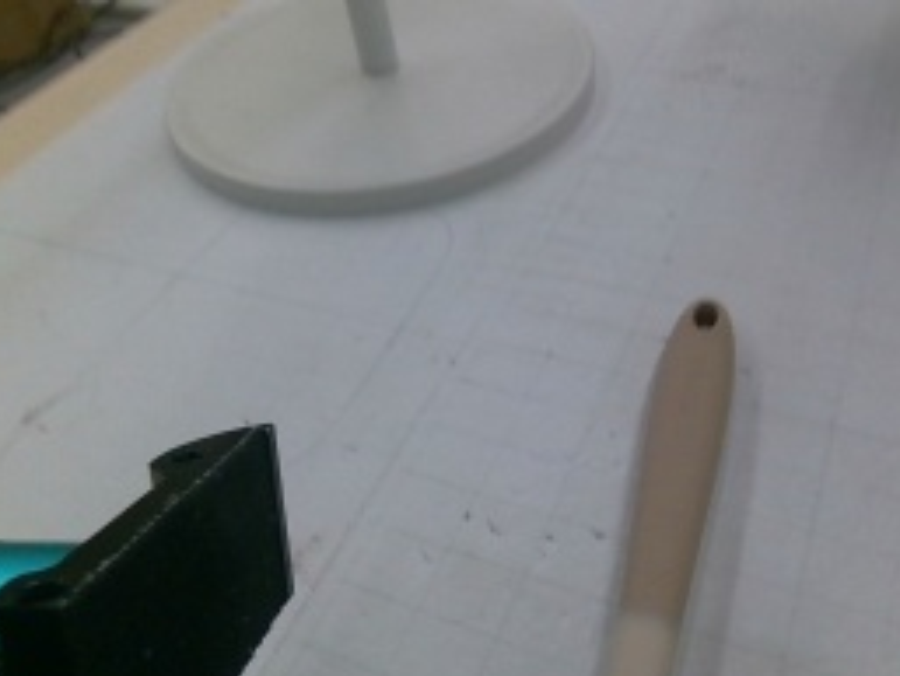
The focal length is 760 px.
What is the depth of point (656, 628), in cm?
18.4
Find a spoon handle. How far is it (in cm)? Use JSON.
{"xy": [667, 527], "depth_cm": 20.0}
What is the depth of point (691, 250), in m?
0.29
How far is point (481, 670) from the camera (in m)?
0.20
